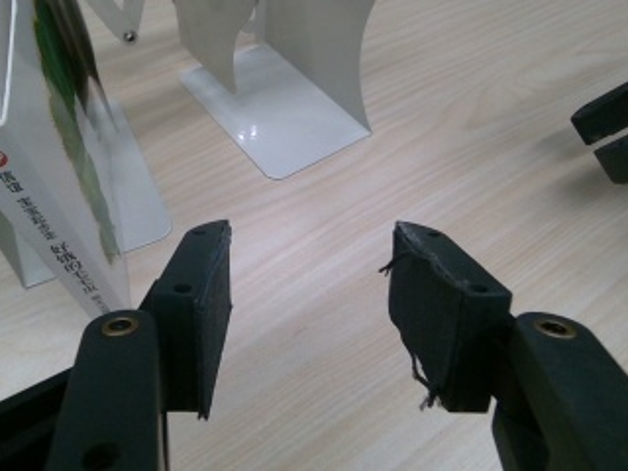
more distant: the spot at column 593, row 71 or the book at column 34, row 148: The spot at column 593, row 71
